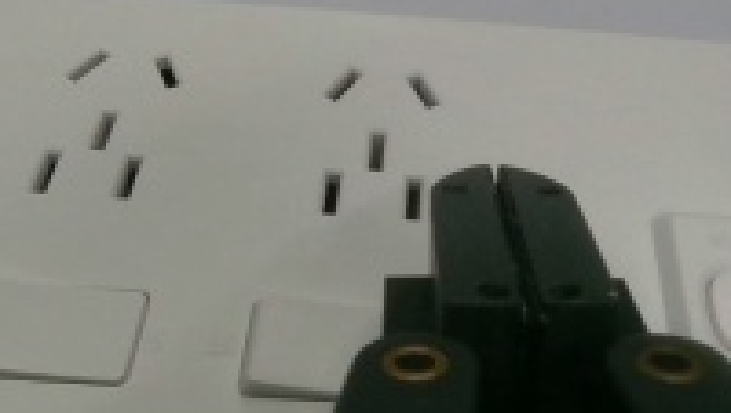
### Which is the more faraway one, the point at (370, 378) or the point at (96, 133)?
The point at (96, 133).

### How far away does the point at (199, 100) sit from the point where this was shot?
5.3 inches.

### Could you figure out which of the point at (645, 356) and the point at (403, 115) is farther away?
The point at (403, 115).

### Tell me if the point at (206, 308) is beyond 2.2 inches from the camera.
Yes.

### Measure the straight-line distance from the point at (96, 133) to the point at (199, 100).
0.7 inches.

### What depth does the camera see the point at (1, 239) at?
4.6 inches.

